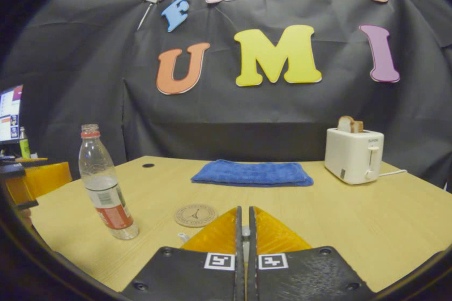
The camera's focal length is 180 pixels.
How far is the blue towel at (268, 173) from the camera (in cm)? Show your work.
Real span ≈ 33.5 cm
Edges: (199, 171), (308, 175)
Span in pixels = sqrt((308 - 199)^2 + (175 - 171)^2) = 109 px
Depth = focal length * real span / span in pixels = 180 * 33.5 / 109 = 55.3 cm
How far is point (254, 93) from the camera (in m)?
0.676
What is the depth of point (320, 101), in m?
0.591
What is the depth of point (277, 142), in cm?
68.5
